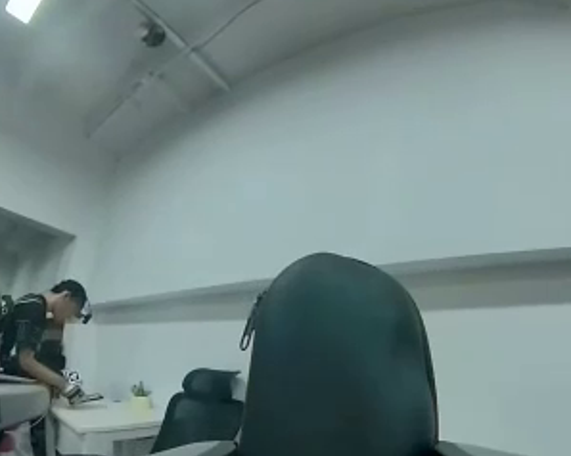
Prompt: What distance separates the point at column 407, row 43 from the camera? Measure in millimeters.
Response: Roughly 1529 mm from the viewpoint.

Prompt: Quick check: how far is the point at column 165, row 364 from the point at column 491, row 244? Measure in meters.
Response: My estimate is 1.92 m.

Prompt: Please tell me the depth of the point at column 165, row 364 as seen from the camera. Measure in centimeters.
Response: It's about 171 cm away.

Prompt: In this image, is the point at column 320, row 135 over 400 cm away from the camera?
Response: No

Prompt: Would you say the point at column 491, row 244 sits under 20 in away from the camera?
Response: No

